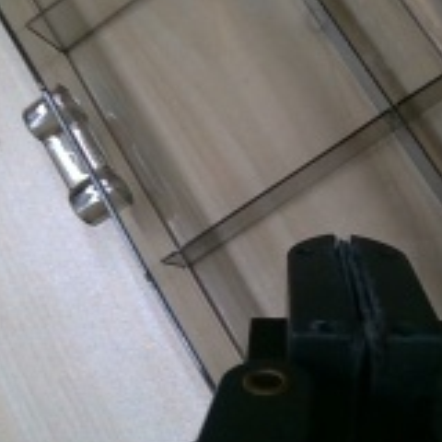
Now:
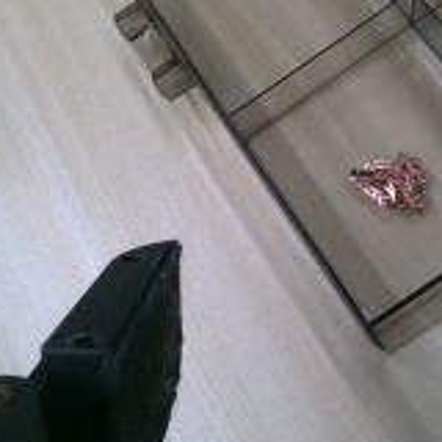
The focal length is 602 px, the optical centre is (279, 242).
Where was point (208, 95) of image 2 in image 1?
[145, 201]
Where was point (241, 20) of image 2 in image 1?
[186, 105]
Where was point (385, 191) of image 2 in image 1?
hidden
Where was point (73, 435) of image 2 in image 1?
on the gripper
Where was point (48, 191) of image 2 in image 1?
out of view
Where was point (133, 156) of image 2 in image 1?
[58, 273]
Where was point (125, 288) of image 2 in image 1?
on the gripper
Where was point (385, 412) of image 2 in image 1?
out of view
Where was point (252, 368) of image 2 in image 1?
out of view
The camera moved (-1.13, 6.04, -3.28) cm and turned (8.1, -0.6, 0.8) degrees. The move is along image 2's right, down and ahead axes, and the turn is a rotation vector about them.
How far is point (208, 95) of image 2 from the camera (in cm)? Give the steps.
Same point in image 1: (145, 201)
Lens distortion: small
Without the rotation = (145, 201) rotated by (-8.1, 0.6, -0.8) degrees = (152, 288)
Disparity in y = 288 − 95 = 193 px
Pixels from centre = 288 − 242 = 46 px
Depth = (focal length × move down − pixels from centre × move ahead) / disparity = (602 × 6.04 − 46 × (-3.28)) / 193 = (3636.08 − (-150.88)) / 193 = 3786.96 / 193 = 19.6 cm
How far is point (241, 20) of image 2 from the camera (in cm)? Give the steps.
Same point in image 1: (186, 105)
Lens distortion: small
Without the rotation = (186, 105) rotated by (-8.1, 0.6, -0.8) degrees = (193, 194)
Disparity in y = 194 − 20 = 174 px
Pixels from centre = 194 − 242 = -48 px
Depth = (focal length × move down − pixels from centre × move ahead) / disparity = (602 × 6.04 − (-48) × (-3.28)) / 174 = (3636.08 − 157.44) / 174 = 3478.64 / 174 = 20.0 cm
